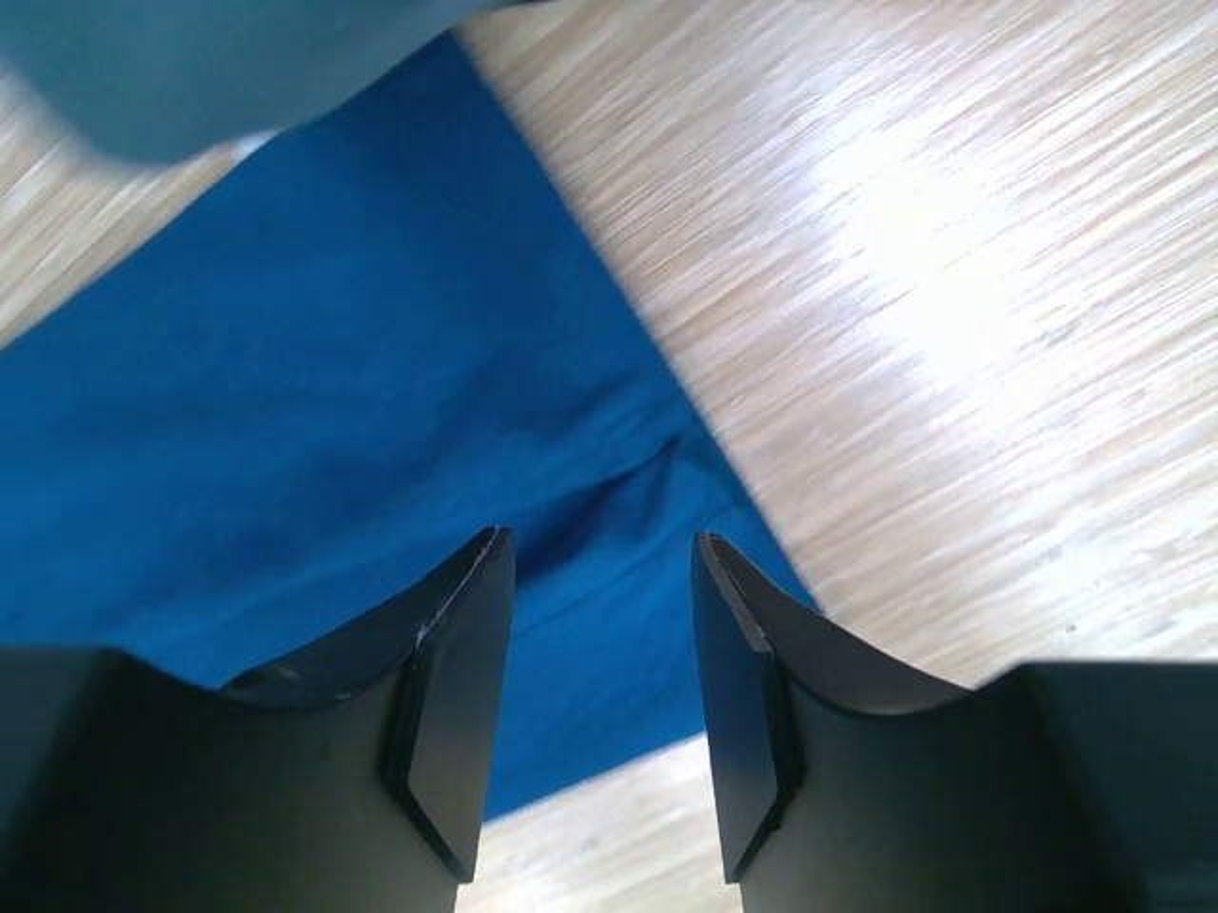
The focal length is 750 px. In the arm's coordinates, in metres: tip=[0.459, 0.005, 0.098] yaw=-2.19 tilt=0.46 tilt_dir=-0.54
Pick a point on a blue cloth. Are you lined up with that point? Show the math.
Blue cloth: pixel (373, 356)
Going straight down, the gripper lands at: (611, 419)
Offset right in the image: about -0.068 m
Offset up in the image: about 0.016 m
Image right, in the arm's axes = (cos(yaw), sin(yaw)) = (cos(-2.19), sin(-2.19)) = (-0.580, -0.814)
Image up, in the arm's axes = (-sin(yaw), cos(yaw)) = (0.814, -0.580)
Move = offset right * image right + offset up * image up = -0.068 * (-0.580, -0.814) + 0.016 * (0.814, -0.580) = (0.052, 0.046) m
Target = tip + move = (0.459, 0.005) + (0.052, 0.046) = (0.511, 0.051) m
Distance to move = sqrt(0.052^2 + 0.046^2) = 0.069 m
Lined up (within 0.02 m)? 0.069 >= 0.02, so no
